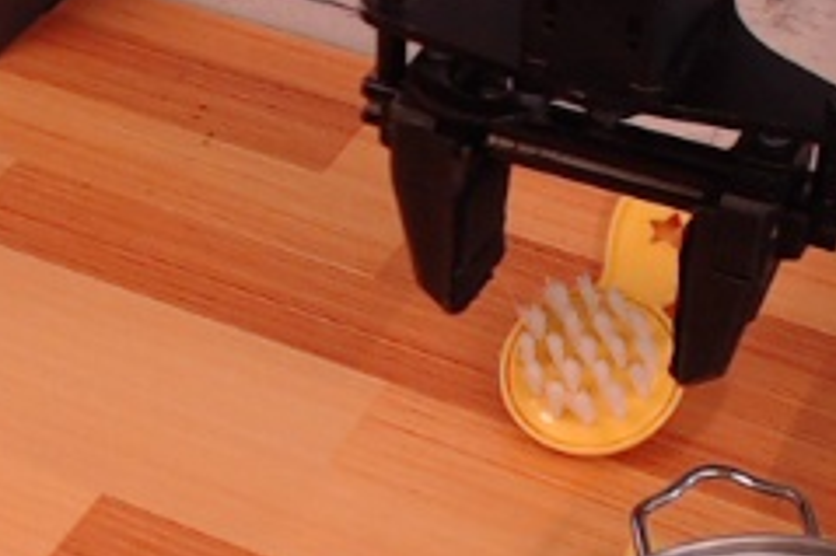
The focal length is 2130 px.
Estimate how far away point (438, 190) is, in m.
0.43
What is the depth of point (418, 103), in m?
0.42
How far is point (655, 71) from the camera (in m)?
0.39
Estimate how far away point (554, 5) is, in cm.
38.9
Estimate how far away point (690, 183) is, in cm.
41.0
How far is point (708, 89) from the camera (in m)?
0.40
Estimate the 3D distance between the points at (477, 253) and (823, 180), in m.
0.08
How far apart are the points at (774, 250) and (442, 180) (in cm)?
6.7
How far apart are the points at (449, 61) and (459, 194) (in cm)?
2.7
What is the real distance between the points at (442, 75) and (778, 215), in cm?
7.2
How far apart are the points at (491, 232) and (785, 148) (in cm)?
7.8
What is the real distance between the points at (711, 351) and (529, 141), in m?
0.06
